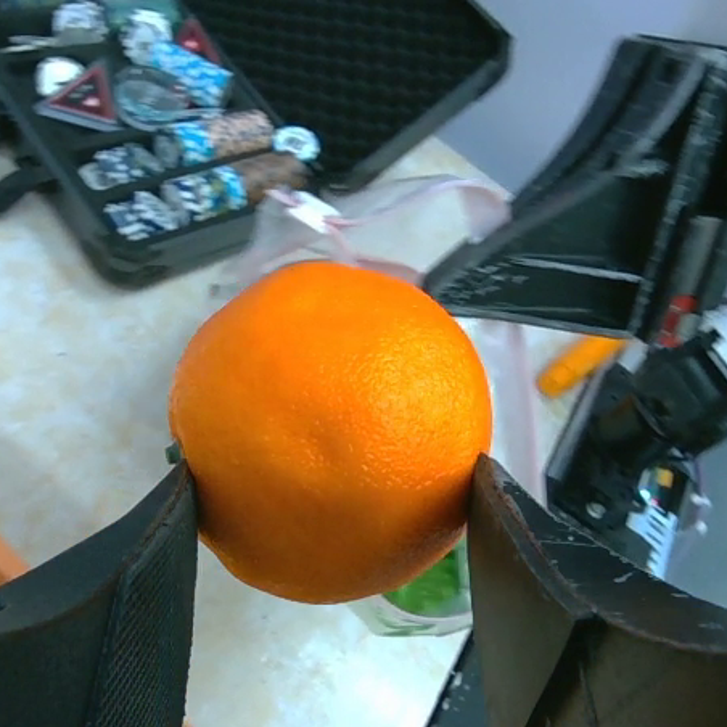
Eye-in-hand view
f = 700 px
The dimpled orange fruit at x=332, y=394 less wide than 40mm? Yes or no?
No
Depth estimate for the dimpled orange fruit at x=332, y=394, please. Tell me briefly.
The dimpled orange fruit at x=332, y=394 lies at roughly 127mm from the camera.
